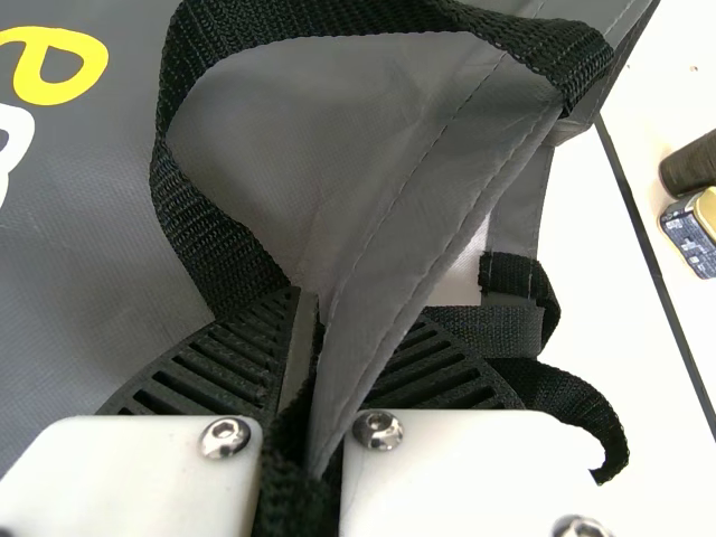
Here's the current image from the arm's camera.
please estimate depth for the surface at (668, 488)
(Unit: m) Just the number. 0.388
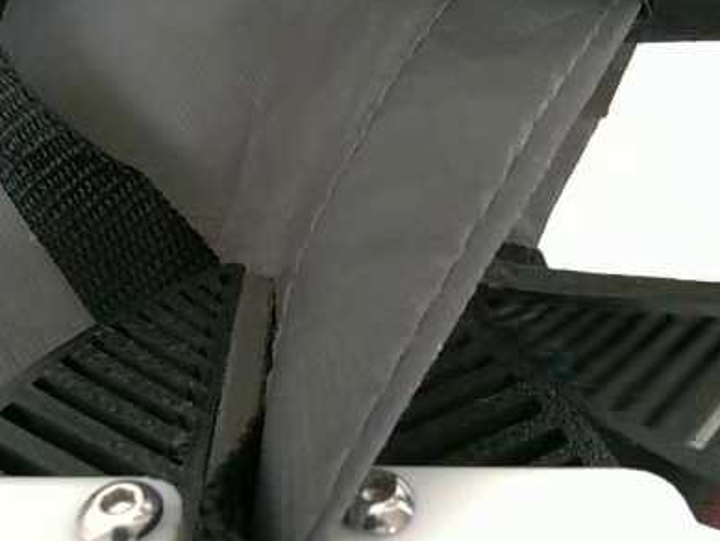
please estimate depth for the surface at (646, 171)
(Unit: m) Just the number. 0.436
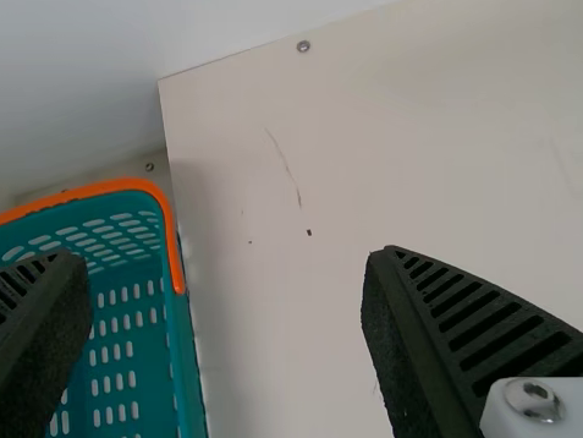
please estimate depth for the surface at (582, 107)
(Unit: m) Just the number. 0.444
